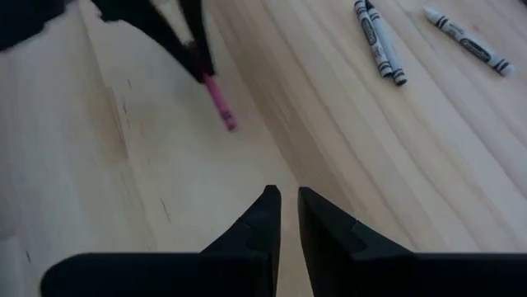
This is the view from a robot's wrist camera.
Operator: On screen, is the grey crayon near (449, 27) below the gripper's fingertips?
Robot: no
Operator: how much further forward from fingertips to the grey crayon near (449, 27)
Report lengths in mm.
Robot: 162
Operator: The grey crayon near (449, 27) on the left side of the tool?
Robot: no
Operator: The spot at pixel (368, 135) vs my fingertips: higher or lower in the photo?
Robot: higher
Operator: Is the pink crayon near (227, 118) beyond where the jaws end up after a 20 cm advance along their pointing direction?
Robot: no
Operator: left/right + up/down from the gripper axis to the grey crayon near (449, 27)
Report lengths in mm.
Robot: 149 to the right, then 75 up
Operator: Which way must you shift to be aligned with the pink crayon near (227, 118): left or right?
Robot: left
